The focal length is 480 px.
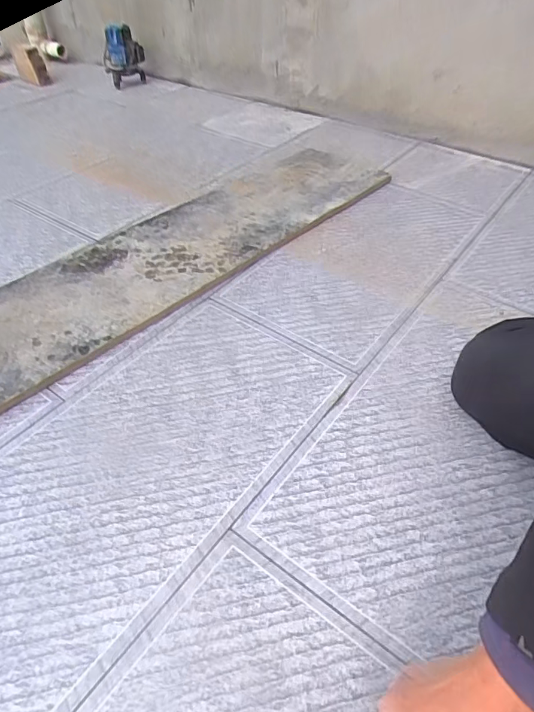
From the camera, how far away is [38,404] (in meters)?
0.66

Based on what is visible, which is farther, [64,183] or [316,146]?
[316,146]

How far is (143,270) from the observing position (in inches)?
33.67

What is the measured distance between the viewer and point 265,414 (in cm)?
65.1

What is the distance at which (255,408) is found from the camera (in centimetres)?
65.8

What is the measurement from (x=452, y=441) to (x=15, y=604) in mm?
535

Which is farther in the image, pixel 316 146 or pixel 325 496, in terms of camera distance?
pixel 316 146

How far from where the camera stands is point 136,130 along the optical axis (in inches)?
52.30

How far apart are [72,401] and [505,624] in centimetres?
56.3

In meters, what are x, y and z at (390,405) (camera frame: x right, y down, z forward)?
(0.172, 0.070, 0.665)

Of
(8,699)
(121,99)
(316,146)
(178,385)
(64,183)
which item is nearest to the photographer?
(8,699)

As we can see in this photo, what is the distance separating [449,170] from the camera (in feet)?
4.00

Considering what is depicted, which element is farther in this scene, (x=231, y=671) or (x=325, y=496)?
(x=325, y=496)

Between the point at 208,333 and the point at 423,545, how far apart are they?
43.4 centimetres

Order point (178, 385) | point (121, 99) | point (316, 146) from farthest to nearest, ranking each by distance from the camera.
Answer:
point (121, 99), point (316, 146), point (178, 385)

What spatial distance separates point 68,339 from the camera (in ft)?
2.38

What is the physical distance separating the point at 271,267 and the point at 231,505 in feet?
1.58

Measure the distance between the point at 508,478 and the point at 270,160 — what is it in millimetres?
956

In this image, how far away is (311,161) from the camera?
1193mm

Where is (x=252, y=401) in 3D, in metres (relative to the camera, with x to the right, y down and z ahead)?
(-0.020, 0.064, 0.668)

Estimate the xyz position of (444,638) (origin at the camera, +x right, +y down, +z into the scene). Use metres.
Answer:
(0.172, 0.274, 0.461)

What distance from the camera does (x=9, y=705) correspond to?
42.0 cm

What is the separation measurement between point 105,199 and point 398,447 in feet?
2.75
